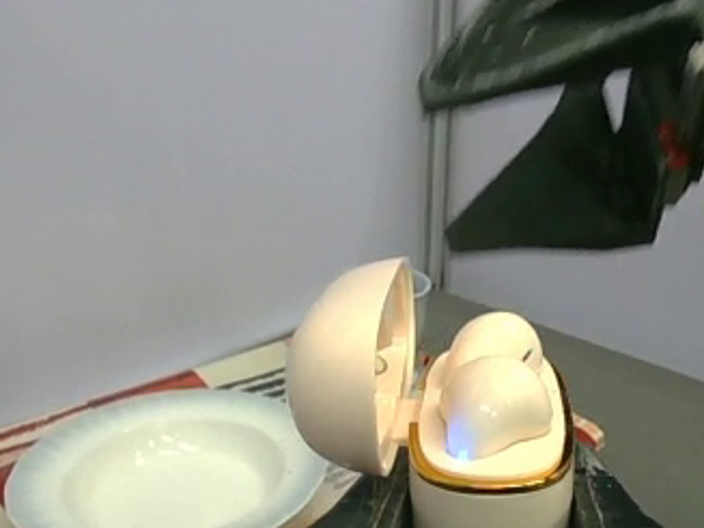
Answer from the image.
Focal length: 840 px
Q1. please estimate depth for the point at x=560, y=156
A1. 34.5 centimetres.

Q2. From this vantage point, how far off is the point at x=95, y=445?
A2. 63.1 centimetres.

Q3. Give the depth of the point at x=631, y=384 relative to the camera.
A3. 77.4 centimetres.

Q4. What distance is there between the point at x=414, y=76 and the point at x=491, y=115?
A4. 9.7 centimetres.

